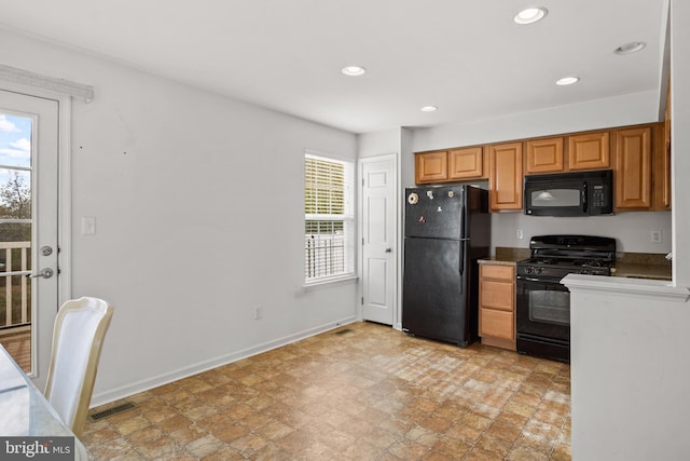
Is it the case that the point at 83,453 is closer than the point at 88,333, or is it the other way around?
the point at 83,453

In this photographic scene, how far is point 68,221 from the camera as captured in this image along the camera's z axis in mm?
2500

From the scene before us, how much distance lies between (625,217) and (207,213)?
12.6 feet

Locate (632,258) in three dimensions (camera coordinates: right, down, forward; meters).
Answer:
(2.69, 0.26, 3.62)

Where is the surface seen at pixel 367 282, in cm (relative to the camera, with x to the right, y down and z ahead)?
(27, 64, 479)

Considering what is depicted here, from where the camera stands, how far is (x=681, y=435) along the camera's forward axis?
4.95ft

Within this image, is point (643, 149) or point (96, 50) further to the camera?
point (643, 149)

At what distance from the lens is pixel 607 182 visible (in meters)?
3.46

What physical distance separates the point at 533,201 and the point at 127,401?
3.85m

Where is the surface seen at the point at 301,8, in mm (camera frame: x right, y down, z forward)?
(-230, -1168, 2035)

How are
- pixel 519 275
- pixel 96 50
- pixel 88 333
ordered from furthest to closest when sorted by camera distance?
1. pixel 519 275
2. pixel 96 50
3. pixel 88 333

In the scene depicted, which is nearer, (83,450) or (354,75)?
(83,450)

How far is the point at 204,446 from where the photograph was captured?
214cm

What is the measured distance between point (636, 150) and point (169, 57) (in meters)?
3.83

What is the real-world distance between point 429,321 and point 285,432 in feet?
7.18

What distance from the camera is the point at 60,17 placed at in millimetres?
2133

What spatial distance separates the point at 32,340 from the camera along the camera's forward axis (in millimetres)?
2385

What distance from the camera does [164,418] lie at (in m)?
2.44

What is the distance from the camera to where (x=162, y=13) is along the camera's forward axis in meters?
2.09

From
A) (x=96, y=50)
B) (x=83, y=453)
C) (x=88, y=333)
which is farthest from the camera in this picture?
(x=96, y=50)

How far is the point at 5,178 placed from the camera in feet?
7.52

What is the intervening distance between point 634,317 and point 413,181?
319cm

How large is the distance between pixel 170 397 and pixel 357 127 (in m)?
3.26
